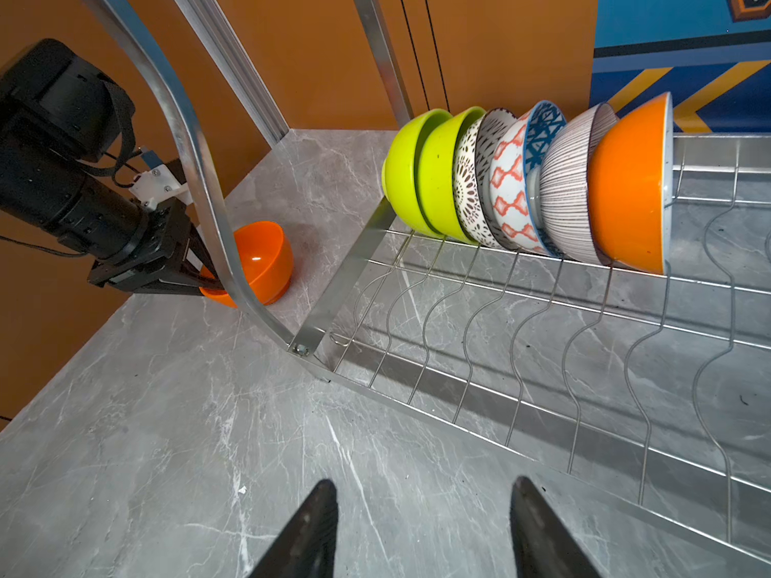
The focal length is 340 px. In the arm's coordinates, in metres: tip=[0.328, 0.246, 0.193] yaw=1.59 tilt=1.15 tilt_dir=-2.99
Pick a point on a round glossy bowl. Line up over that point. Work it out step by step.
Round glossy bowl: pixel (435, 182)
Where the gripper would land: (501, 554)
Offset right in the picture ≈ -0.011 m
Offset up in the picture ≈ 0.228 m
Picture right, in the arm's axes = (cos(yaw), sin(yaw)) = (cos(1.59), sin(1.59)) = (-0.019, 1.000)
Picture up, in the arm's axes = (-sin(yaw), cos(yaw)) = (-1.000, -0.019)
Move = offset right × picture right + offset up × picture up = -0.011 × (-0.019, 1.000) + 0.228 × (-1.000, -0.019) = (-0.228, -0.015) m
Target = tip + move = (0.328, 0.246) + (-0.228, -0.015) = (0.100, 0.231) m
Length of the move = √((-0.228)² + (-0.015)²) = 0.228 m
Lined up before the move (within 0.02 m)? 0.228 ≥ 0.02, so no
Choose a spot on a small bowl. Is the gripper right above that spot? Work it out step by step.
Small bowl: pixel (565, 163)
Where the gripper would land: (501, 554)
Offset right in the picture ≈ 0.084 m
Offset up in the picture ≈ 0.197 m
Picture right, in the arm's axes = (cos(yaw), sin(yaw)) = (cos(1.59), sin(1.59)) = (-0.019, 1.000)
Picture up, in the arm's axes = (-sin(yaw), cos(yaw)) = (-1.000, -0.019)
Move = offset right × picture right + offset up × picture up = 0.084 × (-0.019, 1.000) + 0.197 × (-1.000, -0.019) = (-0.199, 0.080) m
Target = tip + move = (0.328, 0.246) + (-0.199, 0.080) = (0.129, 0.326) m
Length of the move = √((-0.199)² + 0.080²) = 0.214 m
Lined up (within 0.02 m)? 0.214 ≥ 0.02, so no
